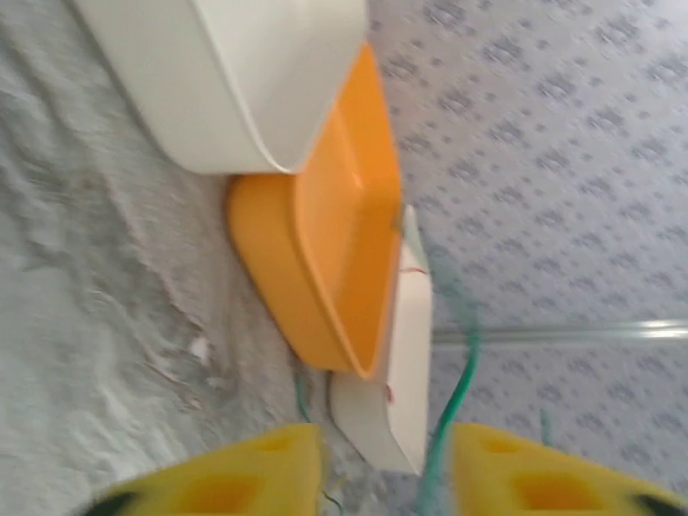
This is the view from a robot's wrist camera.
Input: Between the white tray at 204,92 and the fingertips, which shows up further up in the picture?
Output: the white tray at 204,92
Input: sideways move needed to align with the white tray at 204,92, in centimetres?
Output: left: 9.5cm
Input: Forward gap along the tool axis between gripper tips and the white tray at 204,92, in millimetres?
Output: 191mm
